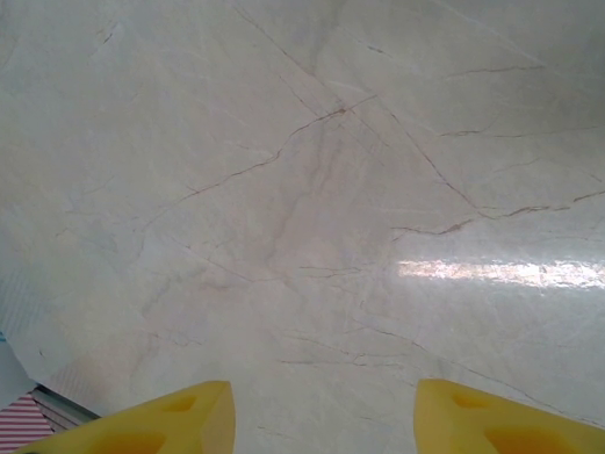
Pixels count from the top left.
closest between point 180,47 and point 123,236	point 180,47
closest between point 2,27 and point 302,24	point 302,24
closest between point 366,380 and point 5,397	point 366,380
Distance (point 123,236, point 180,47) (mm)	141
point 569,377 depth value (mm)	145
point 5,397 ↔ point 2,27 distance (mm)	600
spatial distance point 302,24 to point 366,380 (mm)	150
